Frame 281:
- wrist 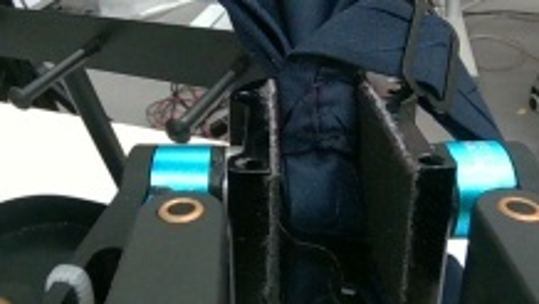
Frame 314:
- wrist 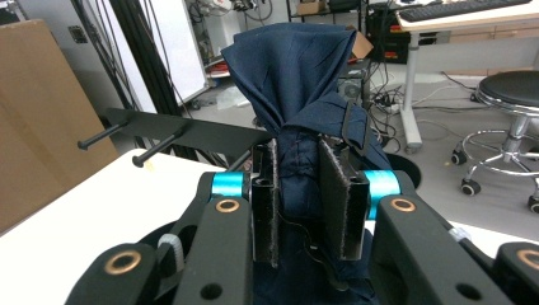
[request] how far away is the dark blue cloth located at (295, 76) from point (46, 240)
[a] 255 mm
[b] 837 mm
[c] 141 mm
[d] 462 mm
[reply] d
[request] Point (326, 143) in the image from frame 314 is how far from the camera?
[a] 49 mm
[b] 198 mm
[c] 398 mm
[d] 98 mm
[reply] d
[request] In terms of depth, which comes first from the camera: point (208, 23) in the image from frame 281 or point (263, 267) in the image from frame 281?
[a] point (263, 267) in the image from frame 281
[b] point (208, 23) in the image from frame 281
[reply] a
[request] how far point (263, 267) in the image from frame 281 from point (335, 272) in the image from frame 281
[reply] 24 mm.
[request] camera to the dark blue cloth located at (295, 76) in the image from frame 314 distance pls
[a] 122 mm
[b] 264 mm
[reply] a
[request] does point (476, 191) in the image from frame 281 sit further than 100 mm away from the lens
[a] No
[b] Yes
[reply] a
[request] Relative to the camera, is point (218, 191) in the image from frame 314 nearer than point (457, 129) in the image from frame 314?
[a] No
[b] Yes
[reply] b
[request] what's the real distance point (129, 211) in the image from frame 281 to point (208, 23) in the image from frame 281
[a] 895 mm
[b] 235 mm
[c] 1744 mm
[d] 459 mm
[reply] c
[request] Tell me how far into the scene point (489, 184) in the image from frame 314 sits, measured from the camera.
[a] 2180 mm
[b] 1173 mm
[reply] b
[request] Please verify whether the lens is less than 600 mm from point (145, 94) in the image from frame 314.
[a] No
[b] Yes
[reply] a
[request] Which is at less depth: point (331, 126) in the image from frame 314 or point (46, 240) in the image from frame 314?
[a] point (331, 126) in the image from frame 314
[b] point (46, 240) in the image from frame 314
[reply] a
